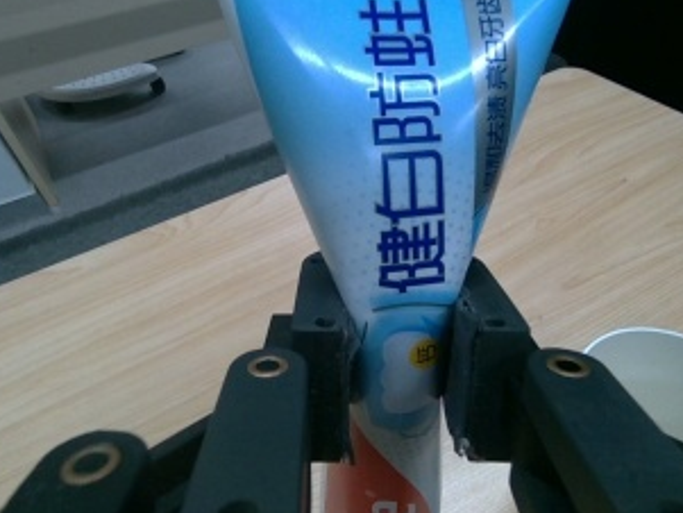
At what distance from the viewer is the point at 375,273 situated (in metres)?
0.083

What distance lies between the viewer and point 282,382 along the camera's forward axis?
0.068m

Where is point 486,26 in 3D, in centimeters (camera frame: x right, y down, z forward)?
(2.2, -3.5, 7.5)

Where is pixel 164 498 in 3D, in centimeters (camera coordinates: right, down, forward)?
(-2.3, 3.2, 6.4)

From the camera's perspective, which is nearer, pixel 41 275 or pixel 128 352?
pixel 128 352

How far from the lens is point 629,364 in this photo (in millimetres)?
229

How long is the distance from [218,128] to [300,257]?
1413 mm

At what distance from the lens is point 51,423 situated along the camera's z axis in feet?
1.002

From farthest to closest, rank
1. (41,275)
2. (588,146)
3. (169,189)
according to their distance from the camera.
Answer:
(169,189) > (588,146) > (41,275)

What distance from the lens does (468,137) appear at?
0.077 meters

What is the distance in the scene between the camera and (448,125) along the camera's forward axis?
0.075m

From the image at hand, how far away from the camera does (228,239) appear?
1.354ft

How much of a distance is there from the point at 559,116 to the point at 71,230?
1284 mm

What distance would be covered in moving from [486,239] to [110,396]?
0.298 meters

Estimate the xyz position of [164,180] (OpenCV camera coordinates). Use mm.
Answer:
(-536, -230, 1486)

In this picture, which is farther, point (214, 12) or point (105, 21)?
point (214, 12)

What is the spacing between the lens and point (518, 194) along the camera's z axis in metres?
0.436

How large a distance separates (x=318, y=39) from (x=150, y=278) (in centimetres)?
35.1

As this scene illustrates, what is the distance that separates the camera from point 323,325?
0.267ft

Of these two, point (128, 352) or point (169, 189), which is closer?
point (128, 352)

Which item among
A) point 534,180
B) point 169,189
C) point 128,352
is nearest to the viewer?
point 128,352

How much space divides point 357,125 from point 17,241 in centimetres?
153.1

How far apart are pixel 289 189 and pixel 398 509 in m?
0.381
